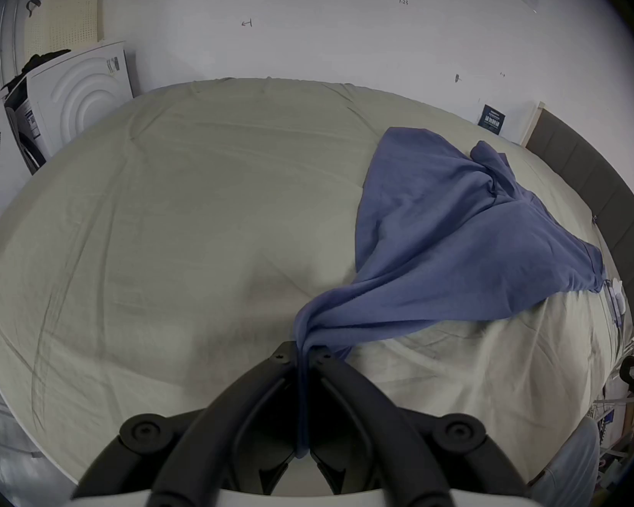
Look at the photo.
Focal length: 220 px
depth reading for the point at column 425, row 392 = 11.5 centimeters
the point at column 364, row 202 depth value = 20.8 centimeters
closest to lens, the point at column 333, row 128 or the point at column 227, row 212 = The point at column 227, row 212
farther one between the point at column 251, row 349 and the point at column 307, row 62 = The point at column 307, row 62
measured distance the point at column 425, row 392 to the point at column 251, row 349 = 11.6 centimeters
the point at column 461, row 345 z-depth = 13.5 centimeters
